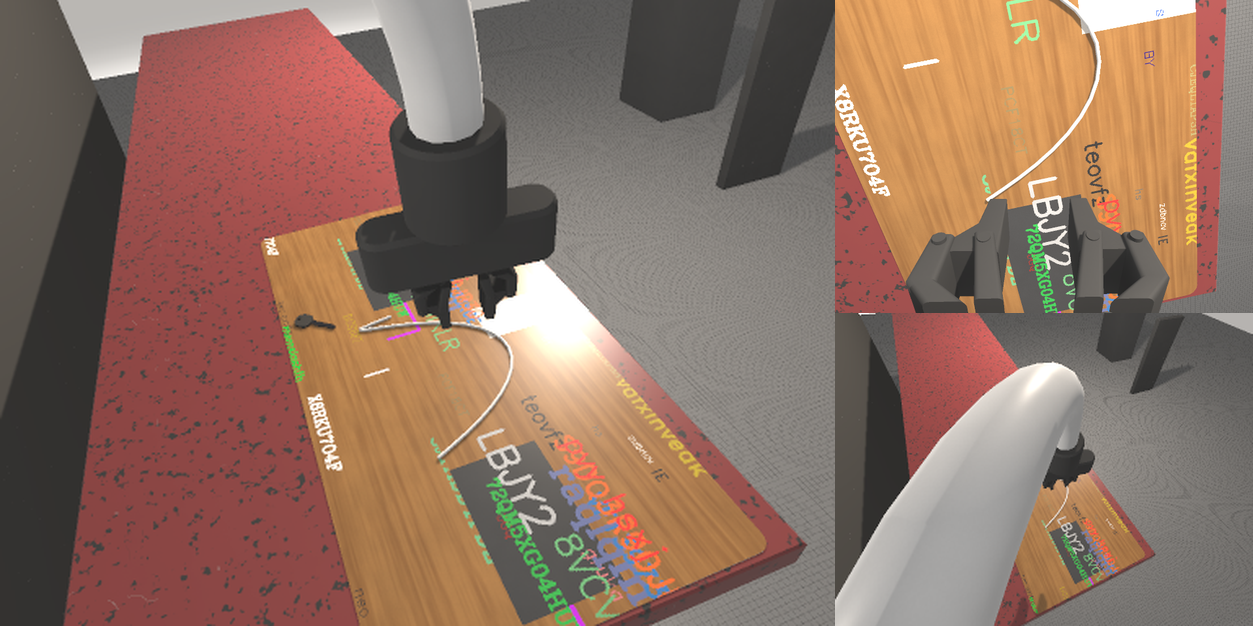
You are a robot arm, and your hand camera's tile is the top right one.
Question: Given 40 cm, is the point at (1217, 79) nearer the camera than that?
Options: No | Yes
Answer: Yes

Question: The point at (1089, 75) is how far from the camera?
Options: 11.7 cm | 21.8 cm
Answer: 21.8 cm

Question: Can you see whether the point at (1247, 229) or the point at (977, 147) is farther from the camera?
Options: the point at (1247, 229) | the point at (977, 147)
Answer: the point at (1247, 229)

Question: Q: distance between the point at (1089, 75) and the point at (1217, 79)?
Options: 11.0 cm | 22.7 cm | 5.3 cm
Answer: 11.0 cm

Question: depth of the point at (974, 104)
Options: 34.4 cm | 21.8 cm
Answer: 21.8 cm

